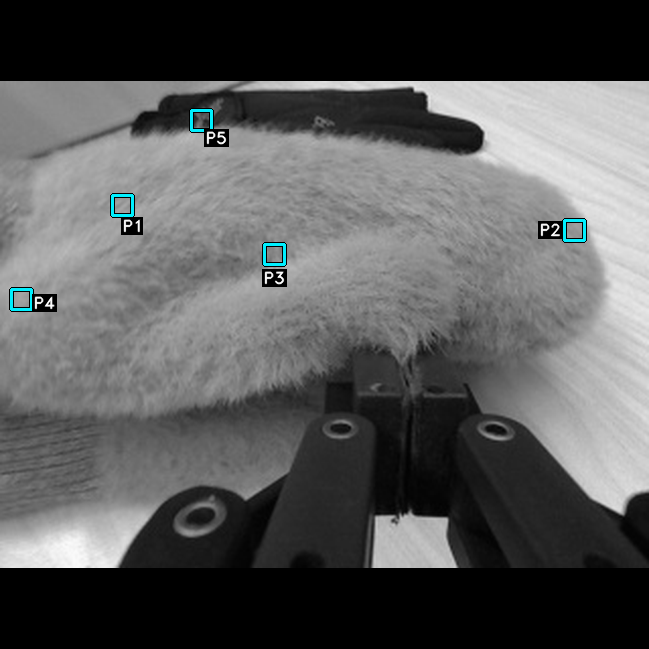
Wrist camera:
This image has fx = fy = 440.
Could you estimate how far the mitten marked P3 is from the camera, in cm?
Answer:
Around 10.1 cm
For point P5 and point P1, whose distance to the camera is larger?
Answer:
Point P5
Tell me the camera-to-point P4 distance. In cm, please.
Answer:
Around 10.2 cm
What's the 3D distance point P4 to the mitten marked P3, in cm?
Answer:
Around 5.7 cm
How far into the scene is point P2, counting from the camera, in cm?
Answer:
Around 12.1 cm
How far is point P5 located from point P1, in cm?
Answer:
Around 20.3 cm
